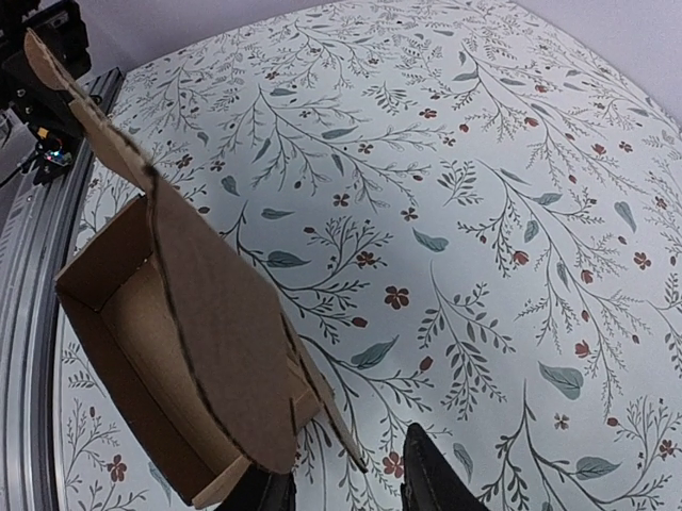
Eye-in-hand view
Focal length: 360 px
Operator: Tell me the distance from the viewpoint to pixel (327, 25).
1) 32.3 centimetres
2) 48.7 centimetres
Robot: 2
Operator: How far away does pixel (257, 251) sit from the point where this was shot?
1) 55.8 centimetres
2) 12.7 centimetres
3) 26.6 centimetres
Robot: 3
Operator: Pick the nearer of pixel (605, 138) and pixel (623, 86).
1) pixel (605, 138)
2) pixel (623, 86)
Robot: 1
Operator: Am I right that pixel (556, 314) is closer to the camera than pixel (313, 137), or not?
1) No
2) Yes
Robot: 2
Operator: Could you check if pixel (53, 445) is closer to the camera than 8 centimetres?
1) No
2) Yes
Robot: 1
